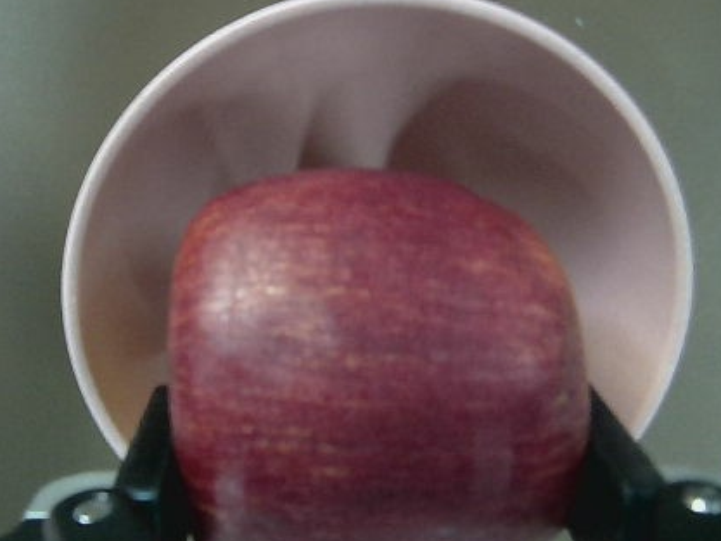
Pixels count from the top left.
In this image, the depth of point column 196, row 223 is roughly 13.8 centimeters.
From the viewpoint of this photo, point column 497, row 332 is 12.4 centimeters away.
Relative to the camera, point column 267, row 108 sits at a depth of 18.3 centimeters.
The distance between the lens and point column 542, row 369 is 12.6 centimeters.
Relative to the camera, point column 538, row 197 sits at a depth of 18.9 centimeters.
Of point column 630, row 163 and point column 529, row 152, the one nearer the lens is point column 630, row 163.
